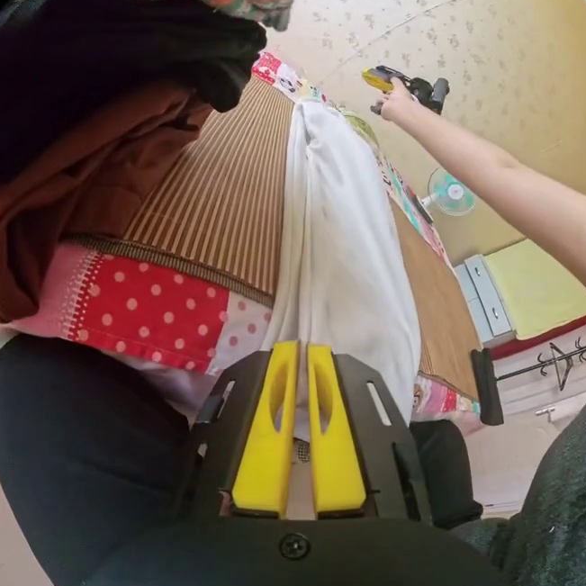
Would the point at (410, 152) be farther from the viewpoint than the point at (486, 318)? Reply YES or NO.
NO
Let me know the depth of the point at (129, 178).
Estimated at 0.7 ft.
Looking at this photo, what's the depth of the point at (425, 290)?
Maybe 3.1 ft.
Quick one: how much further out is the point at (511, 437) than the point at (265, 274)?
The point at (511, 437) sits 5.5 ft further back.
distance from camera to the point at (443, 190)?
About 6.0 ft from the camera.
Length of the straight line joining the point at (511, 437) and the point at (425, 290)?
They're about 9.6 ft apart.
